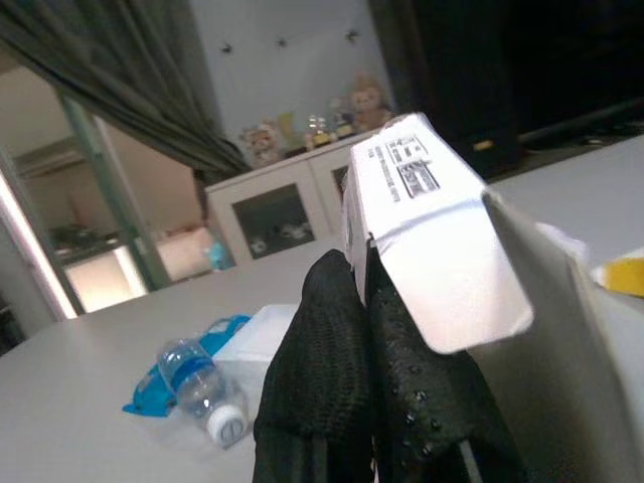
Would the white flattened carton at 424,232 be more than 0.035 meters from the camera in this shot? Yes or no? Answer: Yes
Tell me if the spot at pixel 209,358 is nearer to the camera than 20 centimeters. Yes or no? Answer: No
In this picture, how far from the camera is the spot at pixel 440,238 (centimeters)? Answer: About 7.1 centimeters
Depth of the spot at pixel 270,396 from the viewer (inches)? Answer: About 2.4 inches
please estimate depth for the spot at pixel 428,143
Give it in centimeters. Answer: About 10.5 centimeters
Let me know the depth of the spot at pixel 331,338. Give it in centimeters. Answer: About 6.2 centimeters
